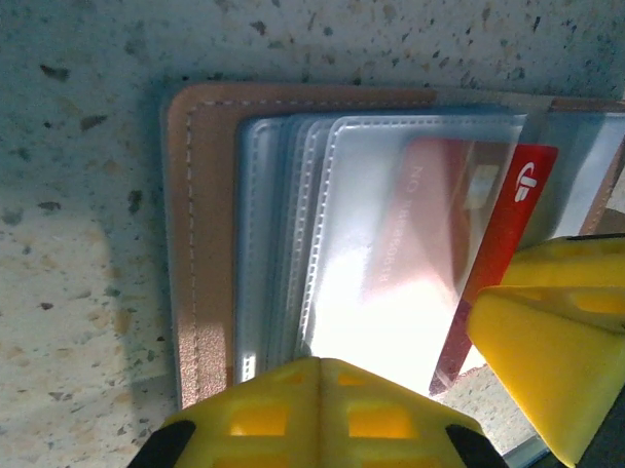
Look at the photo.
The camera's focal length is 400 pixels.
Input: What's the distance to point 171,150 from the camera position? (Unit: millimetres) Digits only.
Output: 61
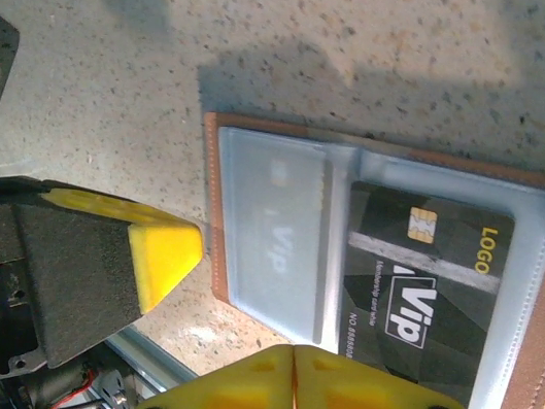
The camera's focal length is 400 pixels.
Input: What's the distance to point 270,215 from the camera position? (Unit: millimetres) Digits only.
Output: 173
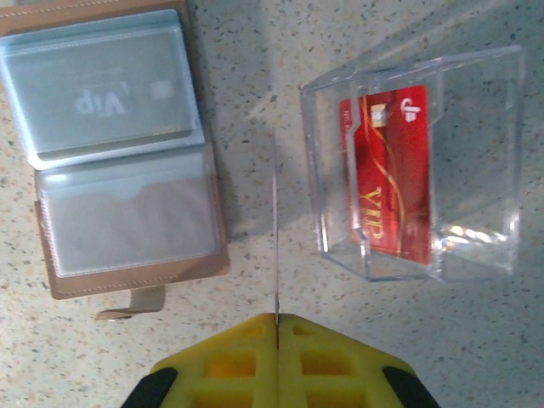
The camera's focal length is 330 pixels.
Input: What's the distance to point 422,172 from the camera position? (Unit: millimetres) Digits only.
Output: 152
